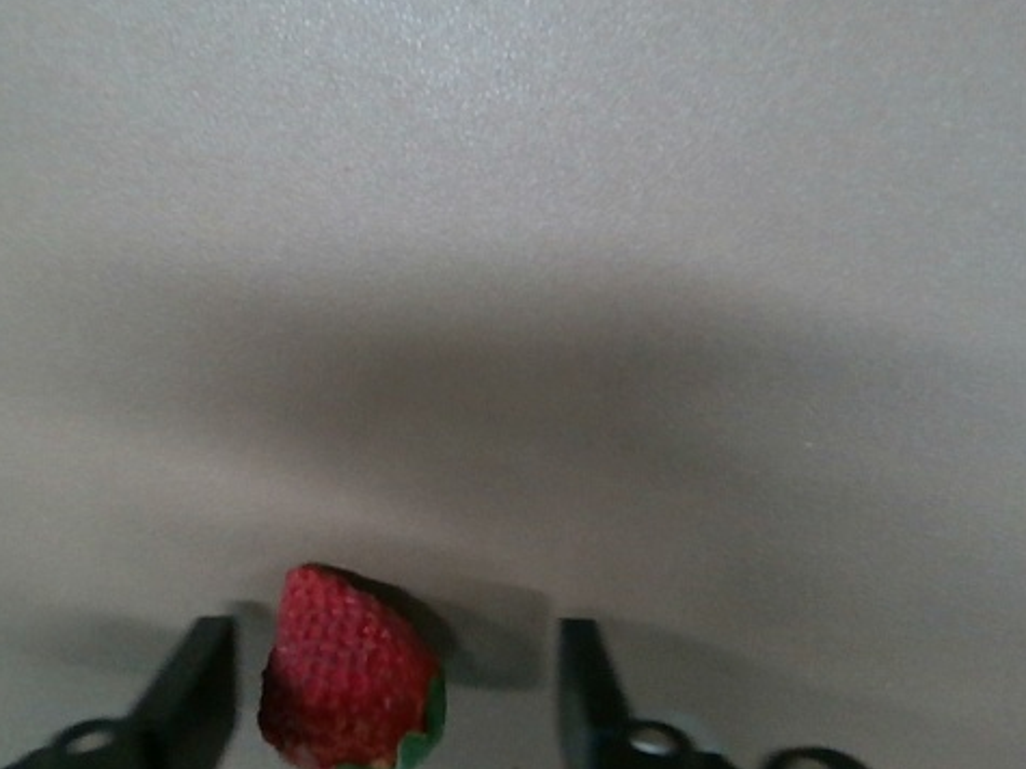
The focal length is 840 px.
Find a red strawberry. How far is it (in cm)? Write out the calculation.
Pixel: (357, 698)
Opposite edges: (266, 665), (445, 706)
Size in pixels = √((445 − 266)² + (706 − 665)²) = 184 px
Real size ≈ 3.2 cm
Depth = focal length × real size / size in pixels = 840 × 3.2 / 184 = 14.6 cm
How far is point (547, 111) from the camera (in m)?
0.139
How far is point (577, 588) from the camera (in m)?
0.155
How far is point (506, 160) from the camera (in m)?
0.141
